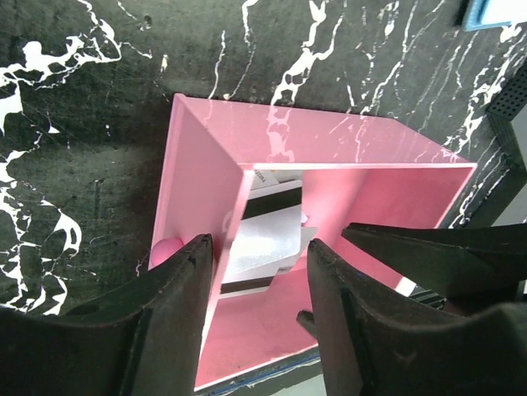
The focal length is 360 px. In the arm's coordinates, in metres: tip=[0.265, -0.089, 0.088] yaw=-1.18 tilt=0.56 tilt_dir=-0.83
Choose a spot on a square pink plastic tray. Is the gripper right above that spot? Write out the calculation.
Square pink plastic tray: at (382, 176)
Spot straight below the gripper: (192, 159)
Offset right in the image ≈ 0.137 m
Offset up in the image ≈ -0.047 m
Image right, in the arm's axes = (cos(yaw), sin(yaw)) = (cos(-1.18), sin(-1.18)) = (0.381, -0.925)
Image up, in the arm's axes = (-sin(yaw), cos(yaw)) = (0.925, 0.381)
Move = offset right · image right + offset up · image up = 0.137 · (0.381, -0.925) + (-0.047) · (0.925, 0.381) = (0.009, -0.145) m
New position = tip + move = (0.265, -0.089) + (0.009, -0.145) = (0.274, -0.234) m
Length of the move = √(0.009² + (-0.145)²) = 0.145 m
Lined up (within 0.02 m)? 0.145 ≥ 0.02, so no
